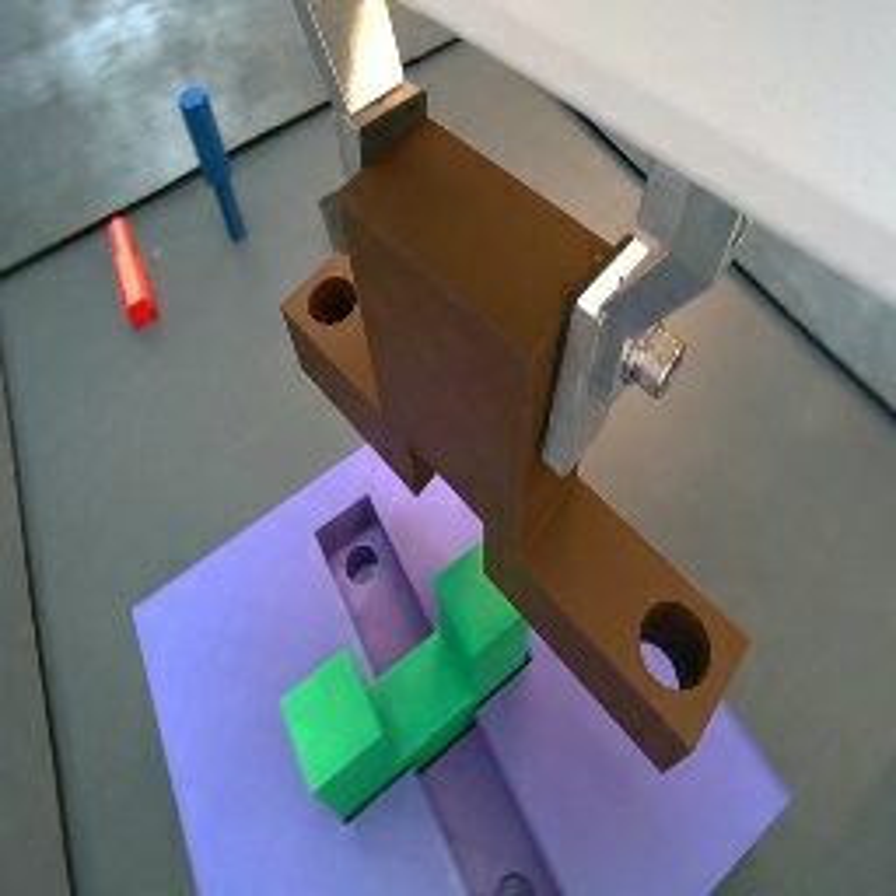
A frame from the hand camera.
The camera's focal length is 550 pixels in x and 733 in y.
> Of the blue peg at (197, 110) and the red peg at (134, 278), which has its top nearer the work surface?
red peg
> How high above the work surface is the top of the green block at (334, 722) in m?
0.108
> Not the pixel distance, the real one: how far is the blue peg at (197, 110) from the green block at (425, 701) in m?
0.373
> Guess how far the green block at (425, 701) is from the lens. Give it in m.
0.252
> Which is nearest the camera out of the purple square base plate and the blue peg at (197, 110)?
purple square base plate
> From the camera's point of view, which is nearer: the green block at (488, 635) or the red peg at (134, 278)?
green block
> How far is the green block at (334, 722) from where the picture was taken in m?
0.207
